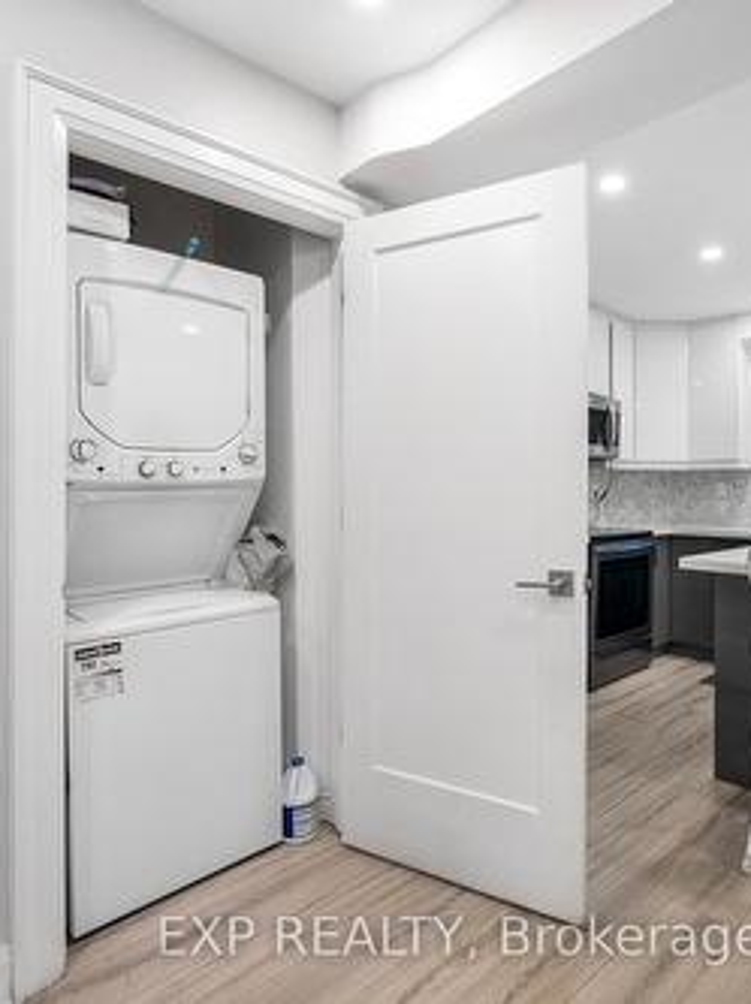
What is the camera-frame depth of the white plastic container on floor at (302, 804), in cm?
222.5
